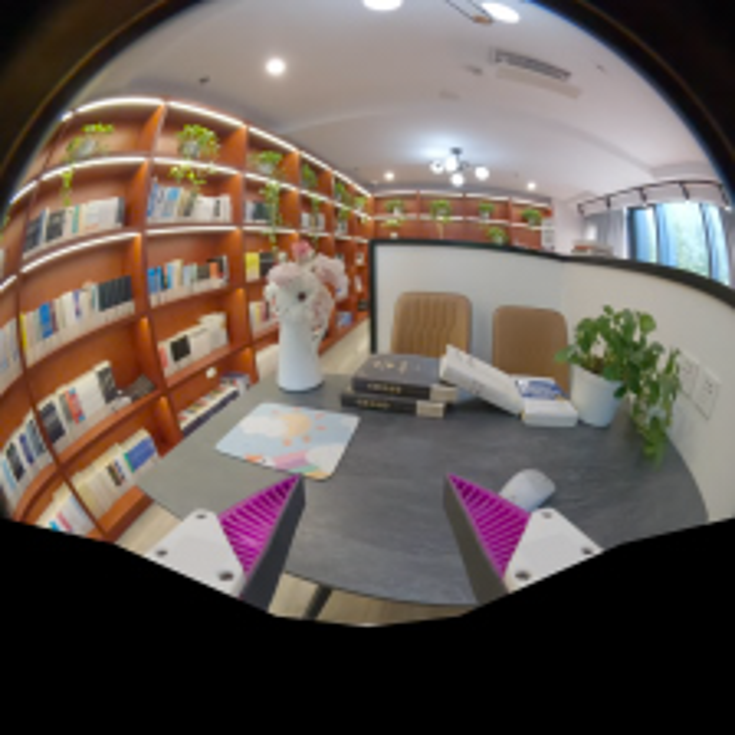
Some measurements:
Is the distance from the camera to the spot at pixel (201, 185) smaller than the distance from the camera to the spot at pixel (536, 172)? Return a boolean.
true

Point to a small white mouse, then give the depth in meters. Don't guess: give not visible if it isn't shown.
(526, 487), 0.34 m

